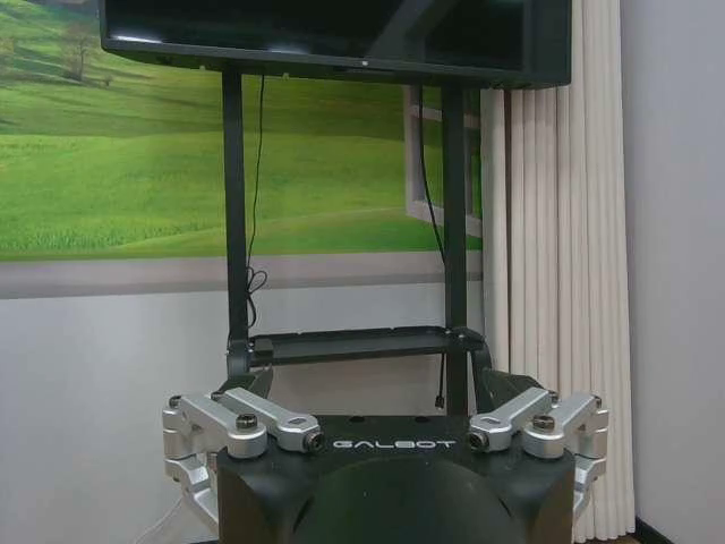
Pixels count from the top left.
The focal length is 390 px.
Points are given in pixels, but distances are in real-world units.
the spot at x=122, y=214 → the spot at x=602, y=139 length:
107 centimeters
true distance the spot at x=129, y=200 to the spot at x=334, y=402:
62 centimeters
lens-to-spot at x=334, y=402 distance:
89 centimeters
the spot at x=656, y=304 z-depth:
86 centimeters
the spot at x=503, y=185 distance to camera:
85 centimeters
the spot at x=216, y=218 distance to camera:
84 centimeters
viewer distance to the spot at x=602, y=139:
88 centimeters
